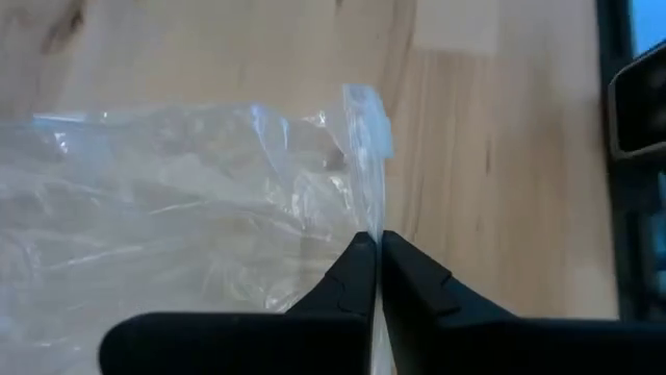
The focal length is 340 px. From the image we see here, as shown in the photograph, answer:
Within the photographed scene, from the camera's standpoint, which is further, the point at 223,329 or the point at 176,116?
the point at 176,116

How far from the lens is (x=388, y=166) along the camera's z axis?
0.162 meters

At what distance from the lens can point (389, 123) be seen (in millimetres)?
167

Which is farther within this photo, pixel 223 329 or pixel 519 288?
pixel 519 288

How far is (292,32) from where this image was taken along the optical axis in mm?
180

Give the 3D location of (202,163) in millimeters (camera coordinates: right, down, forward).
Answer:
(-66, -14, 165)

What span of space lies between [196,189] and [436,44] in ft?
0.475

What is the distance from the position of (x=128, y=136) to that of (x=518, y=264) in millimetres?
196

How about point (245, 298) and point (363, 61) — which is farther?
point (363, 61)

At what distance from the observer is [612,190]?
0.160m

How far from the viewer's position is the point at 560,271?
15.0 cm

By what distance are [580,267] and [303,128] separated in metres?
0.144

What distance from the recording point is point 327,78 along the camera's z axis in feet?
0.568

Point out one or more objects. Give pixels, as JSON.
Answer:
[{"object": "clear plastic wrapper", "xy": [178, 198]}]

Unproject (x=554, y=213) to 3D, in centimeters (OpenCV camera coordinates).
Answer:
(10.3, 1.0, 15.7)

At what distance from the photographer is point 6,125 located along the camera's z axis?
164mm

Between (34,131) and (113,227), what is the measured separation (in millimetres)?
64

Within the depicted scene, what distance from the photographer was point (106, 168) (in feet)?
0.535
